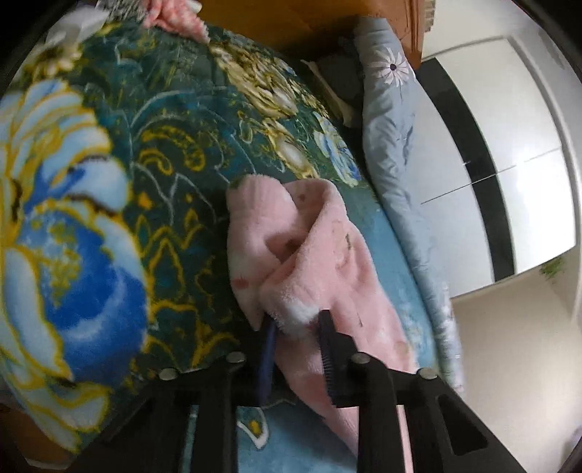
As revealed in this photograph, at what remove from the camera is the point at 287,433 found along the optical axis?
0.127 metres

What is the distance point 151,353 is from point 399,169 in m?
0.675

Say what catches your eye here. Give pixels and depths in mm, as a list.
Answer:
- floral bedspread [153, 153]: 117 mm

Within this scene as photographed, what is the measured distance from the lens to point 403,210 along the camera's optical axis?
577 mm

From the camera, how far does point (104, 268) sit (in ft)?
0.259

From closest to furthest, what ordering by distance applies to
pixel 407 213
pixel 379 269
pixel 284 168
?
pixel 284 168 → pixel 379 269 → pixel 407 213

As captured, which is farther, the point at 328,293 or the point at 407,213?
the point at 407,213

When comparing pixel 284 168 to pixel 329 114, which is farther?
pixel 329 114

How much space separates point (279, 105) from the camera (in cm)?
30.4

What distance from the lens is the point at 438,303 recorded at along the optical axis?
0.658 meters

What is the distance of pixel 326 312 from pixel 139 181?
134 mm

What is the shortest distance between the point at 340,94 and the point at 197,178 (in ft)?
1.906

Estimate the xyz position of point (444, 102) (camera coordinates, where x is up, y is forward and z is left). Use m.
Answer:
(1.228, 1.157, -1.205)

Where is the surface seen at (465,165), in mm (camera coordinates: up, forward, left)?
(730, 1306, -1387)

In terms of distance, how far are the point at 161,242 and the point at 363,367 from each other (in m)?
0.119

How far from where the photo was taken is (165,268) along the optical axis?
109 millimetres

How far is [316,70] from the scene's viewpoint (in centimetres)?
49.4

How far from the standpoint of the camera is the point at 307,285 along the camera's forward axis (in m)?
0.115
